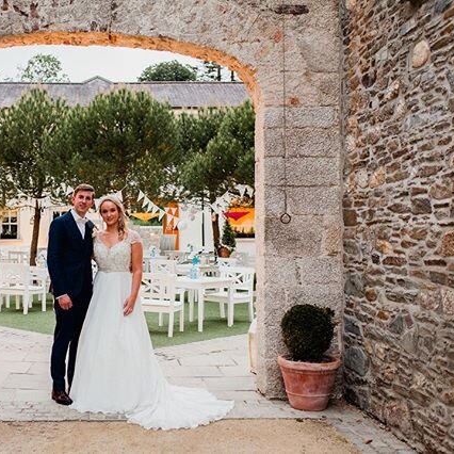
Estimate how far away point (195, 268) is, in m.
9.133
